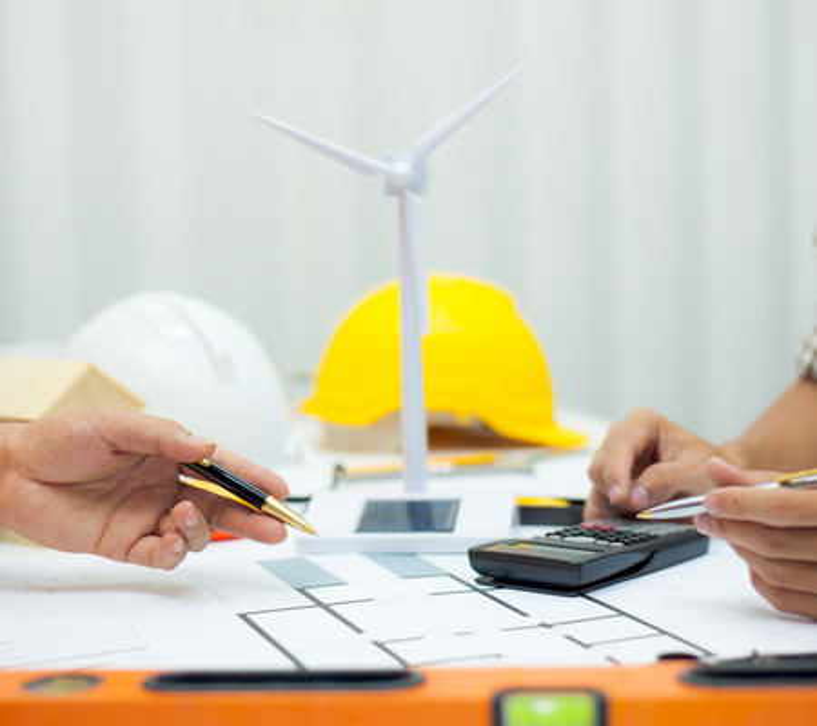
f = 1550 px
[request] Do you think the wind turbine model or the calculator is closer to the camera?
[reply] The calculator
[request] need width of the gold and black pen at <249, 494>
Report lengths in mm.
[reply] 10 millimeters
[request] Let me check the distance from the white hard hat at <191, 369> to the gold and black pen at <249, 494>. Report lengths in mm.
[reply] 343 millimeters
